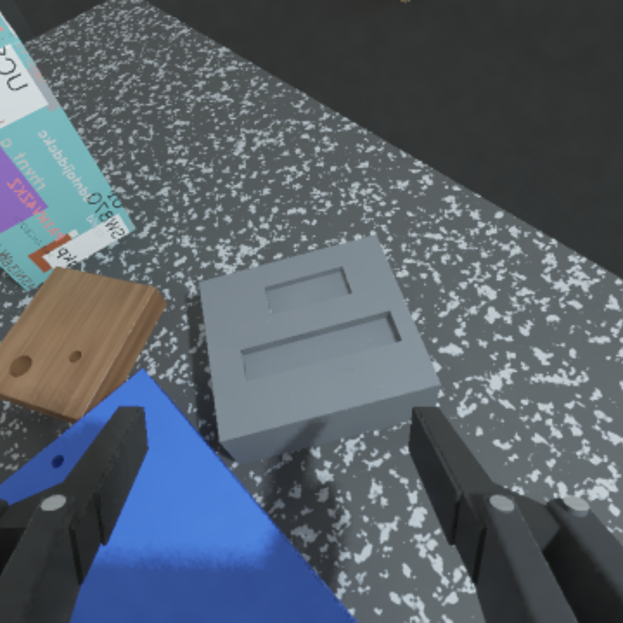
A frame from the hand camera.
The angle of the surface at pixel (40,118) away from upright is 0°.
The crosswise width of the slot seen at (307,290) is 0.7 inches.
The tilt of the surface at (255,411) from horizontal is 0°.
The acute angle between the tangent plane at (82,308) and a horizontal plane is 0°.
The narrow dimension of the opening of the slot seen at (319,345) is 0.7 inches.
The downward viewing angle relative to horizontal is 57°.
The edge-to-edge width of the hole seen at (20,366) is 0.6 inches.
